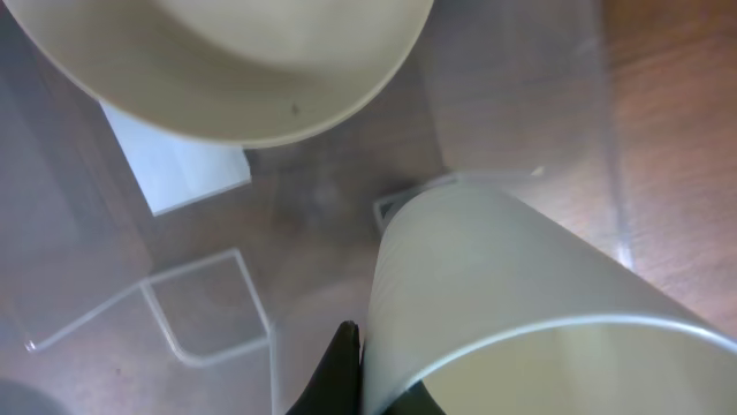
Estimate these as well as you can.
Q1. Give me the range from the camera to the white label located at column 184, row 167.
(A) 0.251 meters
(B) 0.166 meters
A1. (A) 0.251 meters

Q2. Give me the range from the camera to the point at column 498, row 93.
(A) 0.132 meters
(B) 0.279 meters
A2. (B) 0.279 meters

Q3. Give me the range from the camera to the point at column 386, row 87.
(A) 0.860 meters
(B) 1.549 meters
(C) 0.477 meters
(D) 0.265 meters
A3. (D) 0.265 meters

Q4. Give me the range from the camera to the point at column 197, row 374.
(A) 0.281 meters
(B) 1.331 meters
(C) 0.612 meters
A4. (A) 0.281 meters

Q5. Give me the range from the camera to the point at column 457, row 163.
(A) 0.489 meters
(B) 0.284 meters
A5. (B) 0.284 meters

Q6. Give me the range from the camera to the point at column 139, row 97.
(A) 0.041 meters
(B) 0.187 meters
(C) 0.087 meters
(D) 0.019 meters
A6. (B) 0.187 meters

